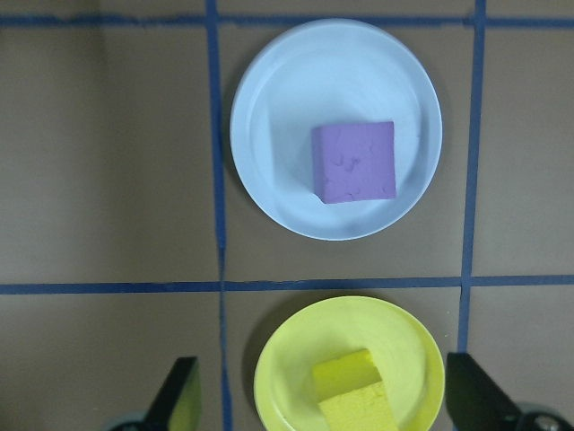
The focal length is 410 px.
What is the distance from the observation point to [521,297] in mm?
426

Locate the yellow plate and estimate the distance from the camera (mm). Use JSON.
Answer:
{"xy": [296, 358], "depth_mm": 423}

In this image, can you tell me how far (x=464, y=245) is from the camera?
415 mm

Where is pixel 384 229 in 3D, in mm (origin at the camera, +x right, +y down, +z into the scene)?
(92, 14, 408)

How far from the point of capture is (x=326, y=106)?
15.10 inches

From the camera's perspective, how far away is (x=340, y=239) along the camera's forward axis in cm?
39.6

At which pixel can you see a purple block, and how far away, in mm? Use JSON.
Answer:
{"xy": [356, 161], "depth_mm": 328}

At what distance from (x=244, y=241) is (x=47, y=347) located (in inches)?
8.88

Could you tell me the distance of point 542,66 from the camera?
1.276 ft

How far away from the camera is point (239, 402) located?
432 millimetres

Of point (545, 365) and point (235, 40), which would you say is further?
point (545, 365)

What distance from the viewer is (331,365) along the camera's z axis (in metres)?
0.415

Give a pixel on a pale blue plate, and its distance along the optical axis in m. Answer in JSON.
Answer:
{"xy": [268, 135], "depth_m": 0.384}

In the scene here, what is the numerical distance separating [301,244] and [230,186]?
9.0 centimetres

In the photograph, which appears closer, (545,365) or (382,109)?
(382,109)

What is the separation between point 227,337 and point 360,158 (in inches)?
8.89

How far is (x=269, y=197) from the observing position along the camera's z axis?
0.391 m

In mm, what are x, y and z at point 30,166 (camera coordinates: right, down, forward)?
(-241, -45, 384)

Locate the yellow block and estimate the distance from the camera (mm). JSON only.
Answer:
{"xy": [356, 394], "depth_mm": 368}

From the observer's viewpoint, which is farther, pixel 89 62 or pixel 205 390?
pixel 205 390

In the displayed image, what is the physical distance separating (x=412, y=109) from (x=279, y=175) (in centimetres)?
13.8
